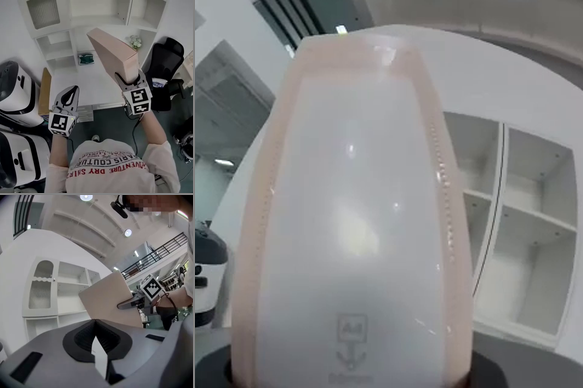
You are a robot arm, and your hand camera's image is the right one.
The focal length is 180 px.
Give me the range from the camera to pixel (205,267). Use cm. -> roughly 57.1 cm
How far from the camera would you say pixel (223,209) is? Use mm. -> roughly 1079 mm
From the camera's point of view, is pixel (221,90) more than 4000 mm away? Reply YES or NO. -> NO
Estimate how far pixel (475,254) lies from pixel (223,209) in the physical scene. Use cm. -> roughly 163.8 cm
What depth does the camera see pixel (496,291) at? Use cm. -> roughly 56.5 cm
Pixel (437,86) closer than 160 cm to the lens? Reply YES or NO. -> YES
